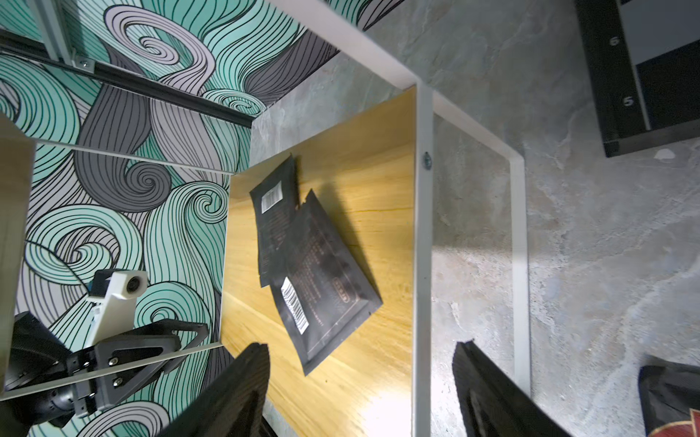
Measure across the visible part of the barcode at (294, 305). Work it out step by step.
Physical span ≈ 3.8 cm
Opposite edges: (283, 282), (305, 329)
Span in the image = √((305 − 283)² + (329 − 282)²) = 52 px
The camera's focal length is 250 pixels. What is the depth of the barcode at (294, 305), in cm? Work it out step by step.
Depth = focal length × physical span / span in the image = 250 × 3.8 / 52 = 18.3 cm
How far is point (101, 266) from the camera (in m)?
0.569
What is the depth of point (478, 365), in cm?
8.2
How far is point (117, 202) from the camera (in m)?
0.590
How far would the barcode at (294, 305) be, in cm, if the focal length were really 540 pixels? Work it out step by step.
Depth = focal length × physical span / span in the image = 540 × 3.8 / 52 = 39.5 cm
